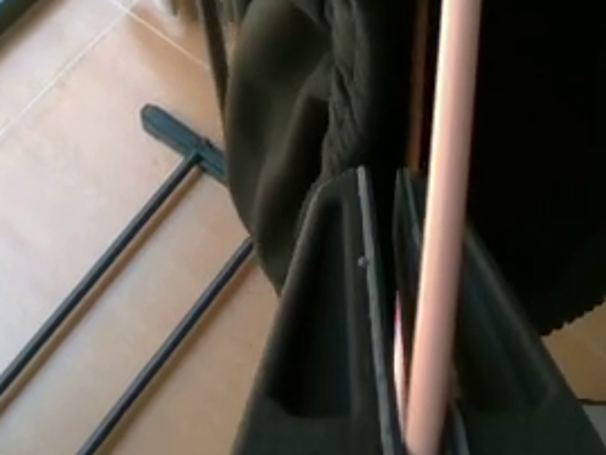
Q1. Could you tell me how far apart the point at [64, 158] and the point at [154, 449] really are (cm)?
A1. I get 50.3 cm.

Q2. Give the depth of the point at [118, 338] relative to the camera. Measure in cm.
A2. Roughly 113.1 cm from the viewpoint.

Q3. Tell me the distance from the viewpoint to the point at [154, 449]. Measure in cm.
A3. 107.5 cm.

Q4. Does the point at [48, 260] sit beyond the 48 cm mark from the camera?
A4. Yes

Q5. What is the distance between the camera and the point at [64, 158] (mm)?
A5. 1240 mm from the camera.

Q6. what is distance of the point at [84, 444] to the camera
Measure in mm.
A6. Roughly 1074 mm.

